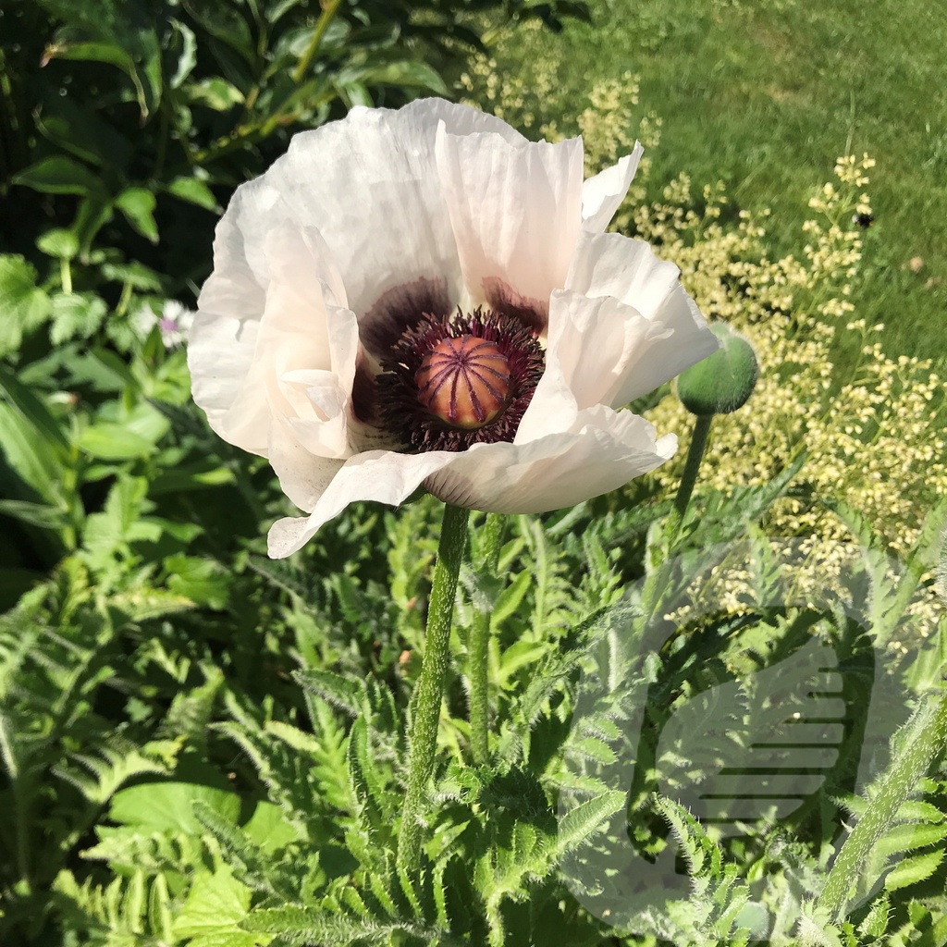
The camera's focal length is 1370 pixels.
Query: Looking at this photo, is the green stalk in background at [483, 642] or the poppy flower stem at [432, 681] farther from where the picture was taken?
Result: green stalk in background
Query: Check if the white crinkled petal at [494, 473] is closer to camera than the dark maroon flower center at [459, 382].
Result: Yep.
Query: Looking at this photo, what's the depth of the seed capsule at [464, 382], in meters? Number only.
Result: 0.328
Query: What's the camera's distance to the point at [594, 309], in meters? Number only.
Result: 0.285
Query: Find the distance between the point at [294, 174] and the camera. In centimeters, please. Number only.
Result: 32.2
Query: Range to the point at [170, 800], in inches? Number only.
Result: 21.3
